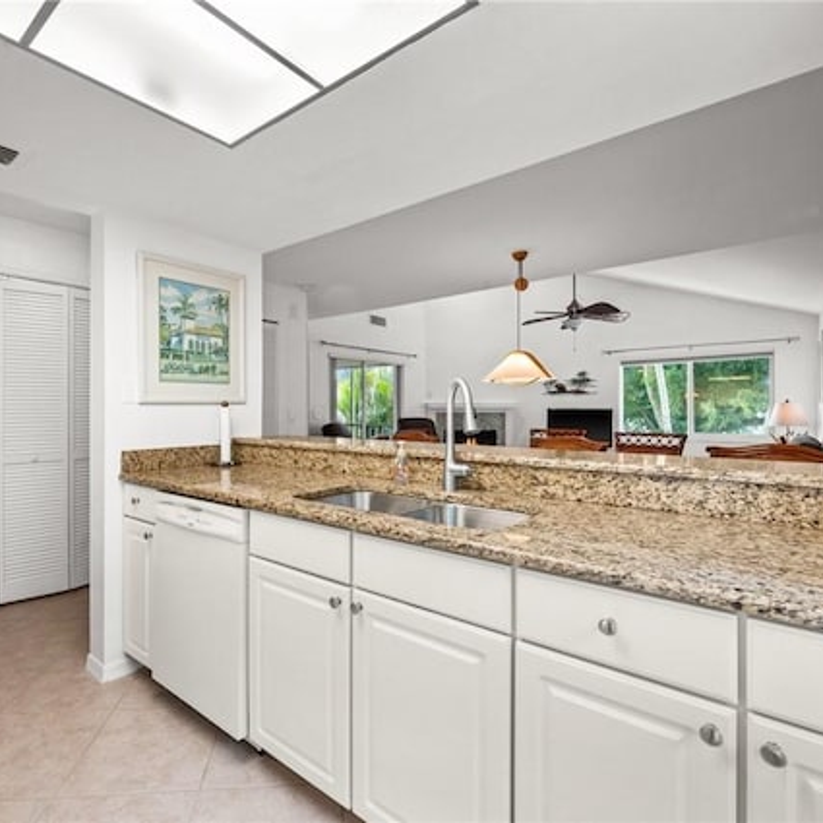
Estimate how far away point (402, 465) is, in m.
1.99
